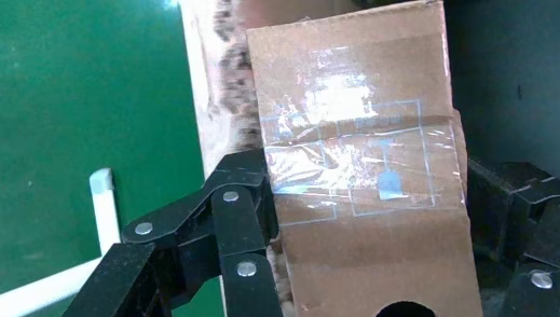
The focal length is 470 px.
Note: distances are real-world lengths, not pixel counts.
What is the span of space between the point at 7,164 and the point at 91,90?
13.0 cm

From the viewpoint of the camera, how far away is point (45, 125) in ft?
1.575

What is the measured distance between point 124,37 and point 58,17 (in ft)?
0.253

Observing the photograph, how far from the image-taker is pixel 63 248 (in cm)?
48.8

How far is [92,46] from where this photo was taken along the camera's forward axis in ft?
1.475

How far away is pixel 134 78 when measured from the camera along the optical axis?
0.437 m

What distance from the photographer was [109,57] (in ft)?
1.457

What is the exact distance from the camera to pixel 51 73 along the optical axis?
1.544 feet

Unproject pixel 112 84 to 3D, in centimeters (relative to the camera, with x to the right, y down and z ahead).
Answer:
(-15.4, -6.9, 44.7)

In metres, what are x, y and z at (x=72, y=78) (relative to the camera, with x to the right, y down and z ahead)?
(-0.197, -0.078, 0.462)

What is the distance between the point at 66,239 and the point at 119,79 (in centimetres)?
17.0

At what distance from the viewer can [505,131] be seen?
34.9 centimetres

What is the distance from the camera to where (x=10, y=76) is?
489mm

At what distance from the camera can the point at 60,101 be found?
47.0 cm

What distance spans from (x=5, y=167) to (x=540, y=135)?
1.652 feet

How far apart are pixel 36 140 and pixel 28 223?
0.085m

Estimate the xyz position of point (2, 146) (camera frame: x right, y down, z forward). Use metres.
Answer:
(-0.281, -0.014, 0.502)
